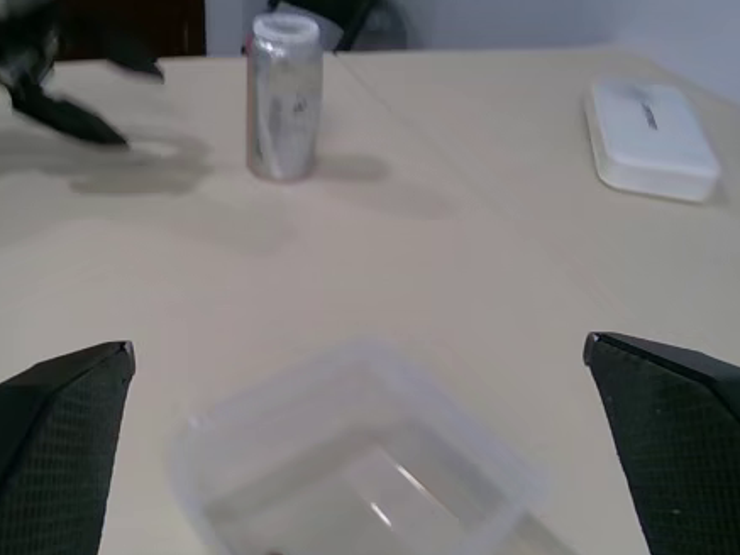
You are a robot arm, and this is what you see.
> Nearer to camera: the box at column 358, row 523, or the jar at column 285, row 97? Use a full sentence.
Out of the box at column 358, row 523 and the jar at column 285, row 97, closest to the camera is the box.
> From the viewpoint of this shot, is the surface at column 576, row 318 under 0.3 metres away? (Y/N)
N.
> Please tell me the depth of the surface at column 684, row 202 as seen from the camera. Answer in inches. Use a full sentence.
The surface at column 684, row 202 has a depth from the camera of 21.0 inches.
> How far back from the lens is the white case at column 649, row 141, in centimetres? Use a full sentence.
The z-distance from the camera to the white case at column 649, row 141 is 56.6 centimetres.
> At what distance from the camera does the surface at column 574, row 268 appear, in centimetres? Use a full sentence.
The estimated depth of the surface at column 574, row 268 from the camera is 43.9 centimetres.
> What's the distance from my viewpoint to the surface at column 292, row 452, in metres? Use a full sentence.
The camera is separated from the surface at column 292, row 452 by 0.293 metres.
